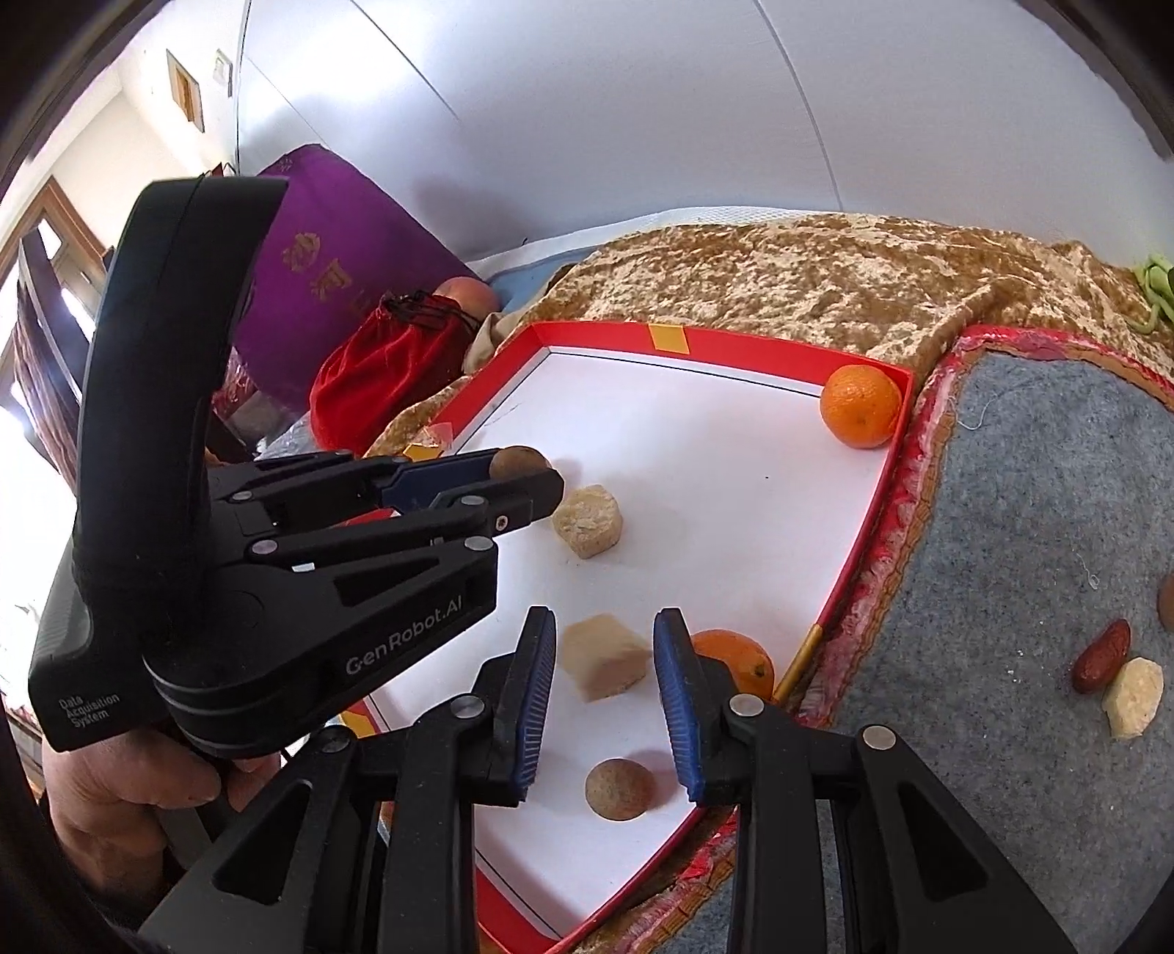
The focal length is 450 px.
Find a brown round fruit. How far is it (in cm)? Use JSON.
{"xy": [621, 789], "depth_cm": 12.1}
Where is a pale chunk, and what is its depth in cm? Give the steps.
Position in the image: (588, 521)
Edge pixels: (559, 536), (618, 506)
Apparent size = √((618 − 559)² + (536 − 506)²) = 66 px
True size ≈ 2.9 cm
Depth = focal length × true size ÷ apparent size = 450 × 2.9 ÷ 66 = 19.8 cm
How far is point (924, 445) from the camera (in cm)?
13.9
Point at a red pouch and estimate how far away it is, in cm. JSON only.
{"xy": [405, 352], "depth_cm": 32.3}
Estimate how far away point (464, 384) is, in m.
0.315
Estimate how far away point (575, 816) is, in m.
0.134
